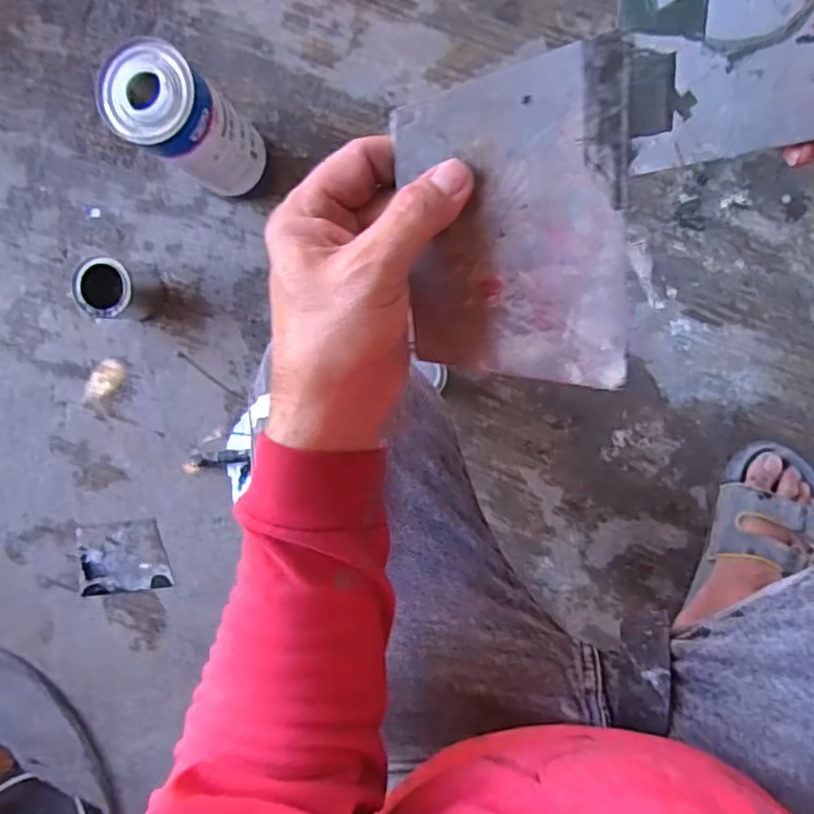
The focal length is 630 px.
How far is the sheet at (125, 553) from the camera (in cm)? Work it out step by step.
Edges: (79, 563), (166, 553)
Real size ≈ 10.9 cm
Size in the image = √((166 - 79)² + (563 - 553)²) = 88 px
Distance = focal length × real size / size in the image = 630 × 10.9 / 88 = 78.0 cm
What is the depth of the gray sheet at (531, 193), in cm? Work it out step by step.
Edges: (605, 35), (605, 391)
Real size ≈ 15.9 cm
Size in the image = 391 - 35 = 356 px
Distance = focal length × real size / size in the image = 630 × 15.9 / 356 = 28.1 cm
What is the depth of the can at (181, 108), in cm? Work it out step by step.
Edges: (111, 56), (252, 191)
Real size ≈ 19.2 cm
Size in the image = √((252 - 111)² + (191 - 56)²) = 195 px
Distance = focal length × real size / size in the image = 630 × 19.2 / 195 = 62.0 cm
